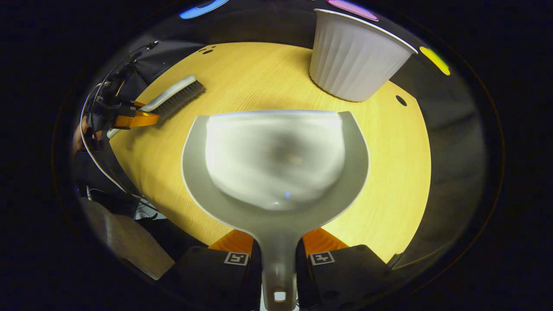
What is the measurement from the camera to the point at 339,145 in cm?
16.6

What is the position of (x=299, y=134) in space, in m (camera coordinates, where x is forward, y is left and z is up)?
(0.168, -0.027, 0.034)

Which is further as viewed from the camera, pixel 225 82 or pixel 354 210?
pixel 225 82

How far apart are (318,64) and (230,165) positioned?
29.1 cm

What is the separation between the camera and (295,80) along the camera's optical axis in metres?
0.293

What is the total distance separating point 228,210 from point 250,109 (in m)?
0.217

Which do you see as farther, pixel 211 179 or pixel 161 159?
pixel 161 159

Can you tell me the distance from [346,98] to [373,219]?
29.5cm

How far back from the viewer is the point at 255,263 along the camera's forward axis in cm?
6.6

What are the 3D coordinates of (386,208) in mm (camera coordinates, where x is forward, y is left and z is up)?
(195, -216, -111)

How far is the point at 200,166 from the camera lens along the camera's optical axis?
15.2cm

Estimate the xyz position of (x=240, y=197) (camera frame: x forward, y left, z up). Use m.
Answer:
(0.153, 0.043, -0.051)

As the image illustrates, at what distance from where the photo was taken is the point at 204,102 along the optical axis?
0.271m

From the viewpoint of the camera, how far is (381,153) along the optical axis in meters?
0.230

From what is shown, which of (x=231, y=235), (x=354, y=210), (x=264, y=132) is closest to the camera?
(x=231, y=235)

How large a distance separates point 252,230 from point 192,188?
7.8cm

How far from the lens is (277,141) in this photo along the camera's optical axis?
16.8 cm

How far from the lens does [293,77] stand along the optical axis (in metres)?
0.297

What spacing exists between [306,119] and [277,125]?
3.7cm

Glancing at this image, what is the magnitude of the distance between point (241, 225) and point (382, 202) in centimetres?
25.5

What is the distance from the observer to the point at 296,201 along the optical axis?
0.151 m

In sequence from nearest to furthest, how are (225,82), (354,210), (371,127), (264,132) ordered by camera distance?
(264,132) < (354,210) < (371,127) < (225,82)

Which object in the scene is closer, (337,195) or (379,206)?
(337,195)
